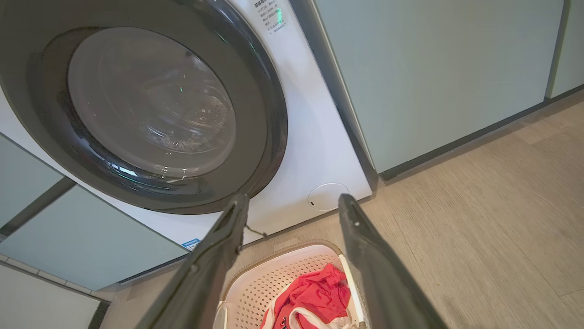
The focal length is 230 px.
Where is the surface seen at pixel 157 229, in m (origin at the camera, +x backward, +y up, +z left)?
(-0.639, -0.191, 0.380)

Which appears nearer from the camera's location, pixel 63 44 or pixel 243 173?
pixel 63 44

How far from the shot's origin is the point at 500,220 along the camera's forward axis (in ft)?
1.50

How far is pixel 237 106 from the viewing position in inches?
15.71

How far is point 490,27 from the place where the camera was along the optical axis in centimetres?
39.3

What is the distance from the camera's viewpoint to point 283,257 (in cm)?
50.6

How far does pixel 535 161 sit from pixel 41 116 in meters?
1.02

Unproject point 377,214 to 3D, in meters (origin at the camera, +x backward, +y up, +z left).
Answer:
(-0.605, -0.139, -0.235)

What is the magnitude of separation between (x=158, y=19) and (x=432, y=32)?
0.45m

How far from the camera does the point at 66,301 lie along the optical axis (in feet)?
2.75

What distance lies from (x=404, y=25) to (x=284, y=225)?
0.56 metres

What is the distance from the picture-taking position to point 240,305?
50.4 centimetres

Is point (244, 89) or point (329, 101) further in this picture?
point (329, 101)

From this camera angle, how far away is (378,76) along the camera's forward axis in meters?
0.43

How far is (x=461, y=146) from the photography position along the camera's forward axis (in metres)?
0.62

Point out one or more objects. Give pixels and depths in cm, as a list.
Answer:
- basket (273, 274): 52.7 cm

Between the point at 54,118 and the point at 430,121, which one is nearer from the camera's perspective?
the point at 54,118

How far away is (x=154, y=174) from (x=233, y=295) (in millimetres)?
328
